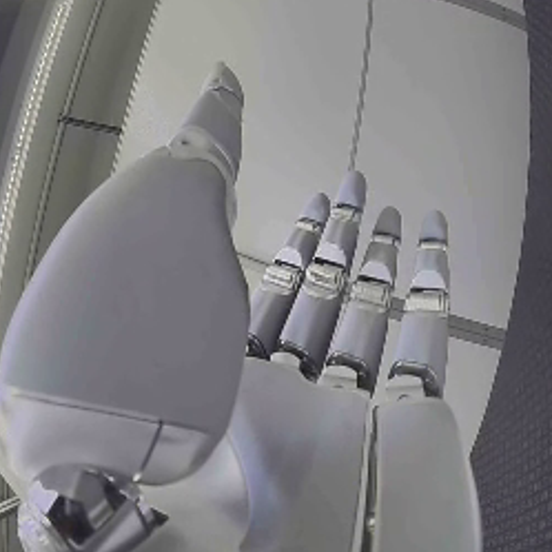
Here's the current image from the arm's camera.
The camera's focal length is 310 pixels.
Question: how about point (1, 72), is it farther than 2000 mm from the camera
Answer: no

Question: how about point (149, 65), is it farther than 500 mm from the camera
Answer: yes

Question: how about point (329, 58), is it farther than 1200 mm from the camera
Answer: no

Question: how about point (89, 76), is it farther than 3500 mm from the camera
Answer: no

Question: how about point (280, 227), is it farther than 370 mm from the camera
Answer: yes

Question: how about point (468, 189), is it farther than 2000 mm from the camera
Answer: no

